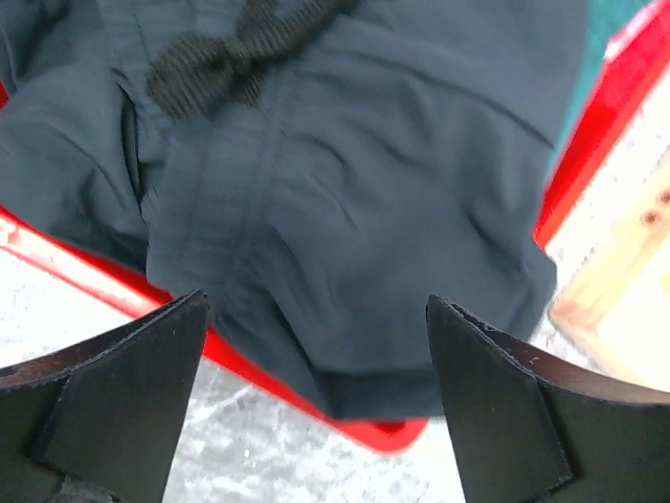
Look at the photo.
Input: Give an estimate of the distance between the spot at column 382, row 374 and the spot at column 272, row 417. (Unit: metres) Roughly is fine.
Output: I get 0.14 metres.
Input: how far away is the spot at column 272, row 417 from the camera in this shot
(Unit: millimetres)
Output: Depth: 299 millimetres.
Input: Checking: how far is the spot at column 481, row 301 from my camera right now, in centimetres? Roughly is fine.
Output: The camera is 19 centimetres from the spot at column 481, row 301.
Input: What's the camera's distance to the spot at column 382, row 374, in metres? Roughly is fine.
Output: Close to 0.19 metres.
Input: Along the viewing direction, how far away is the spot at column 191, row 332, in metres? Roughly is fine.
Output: That's 0.13 metres.
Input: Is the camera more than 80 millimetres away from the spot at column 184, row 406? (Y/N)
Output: Y.
